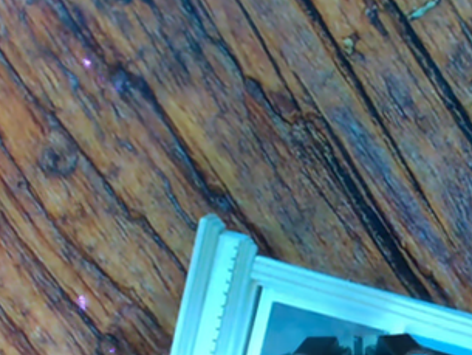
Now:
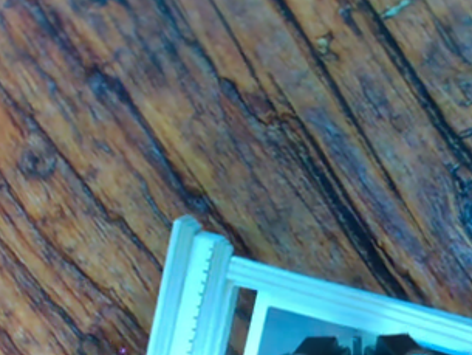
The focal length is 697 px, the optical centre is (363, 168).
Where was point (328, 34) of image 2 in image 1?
[354, 35]
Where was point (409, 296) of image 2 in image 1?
[432, 298]
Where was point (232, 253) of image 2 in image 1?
[257, 252]
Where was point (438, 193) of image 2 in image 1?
[463, 194]
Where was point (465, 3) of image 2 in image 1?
out of view
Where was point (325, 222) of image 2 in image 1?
[349, 222]
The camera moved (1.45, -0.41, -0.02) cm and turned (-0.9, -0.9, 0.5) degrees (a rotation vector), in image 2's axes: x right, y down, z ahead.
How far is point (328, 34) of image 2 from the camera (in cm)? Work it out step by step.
Match in image 1: (354, 35)
Lens distortion: small
With the camera's turn undone = (354, 35) rotated by (0.9, 0.9, -0.5) degrees = (364, 24)
Disparity in x = 364 − 328 = 36 px
Pixels from centre = 364 − 363 = 1 px
Depth = (focal length × move right − pixels from centre × move ahead) / disparity = (697 × 1.45 − 1 × (-0.02)) / 36 = (1010.65 − (-0.02)) / 36 = 1010.67 / 36 = 28.1 cm
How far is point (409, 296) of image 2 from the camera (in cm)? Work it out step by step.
Match in image 1: (432, 298)
Lens distortion: small
With the camera's turn undone = (432, 298) rotated by (0.9, 0.9, -0.5) degrees = (444, 286)
Disparity in x = 444 − 409 = 35 px
Pixels from centre = 444 − 363 = 81 px
Depth = (focal length × move right − pixels from centre × move ahead) / disparity = (697 × 1.45 − 81 × (-0.02)) / 35 = (1010.65 − (-1.62)) / 35 = 1012.27 / 35 = 28.9 cm
